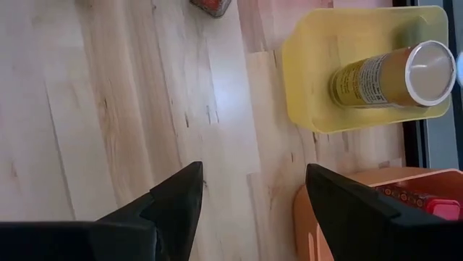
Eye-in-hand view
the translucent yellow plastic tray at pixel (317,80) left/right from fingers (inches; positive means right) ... 3.9
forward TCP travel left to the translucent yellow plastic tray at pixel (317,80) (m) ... 0.221
